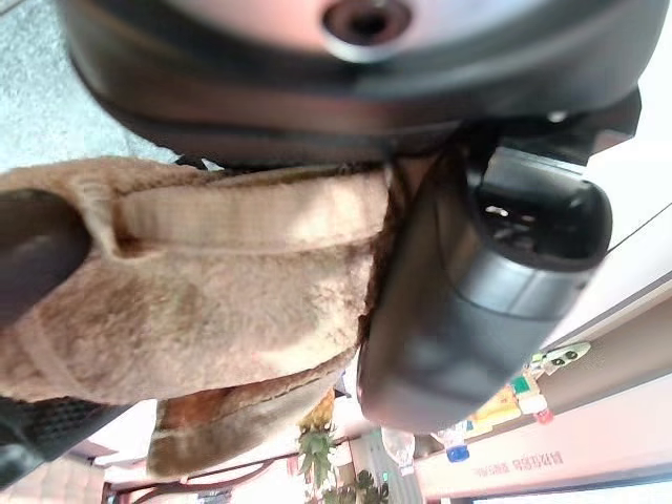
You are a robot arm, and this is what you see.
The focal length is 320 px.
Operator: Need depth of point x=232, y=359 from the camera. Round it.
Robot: 8 cm
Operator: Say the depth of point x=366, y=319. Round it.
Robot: 9 cm
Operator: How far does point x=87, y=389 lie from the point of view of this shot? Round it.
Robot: 8 cm
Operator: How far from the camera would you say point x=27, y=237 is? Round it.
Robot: 6 cm
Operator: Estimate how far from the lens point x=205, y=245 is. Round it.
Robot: 8 cm
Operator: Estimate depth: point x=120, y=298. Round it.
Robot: 8 cm
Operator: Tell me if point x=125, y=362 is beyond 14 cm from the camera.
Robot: no
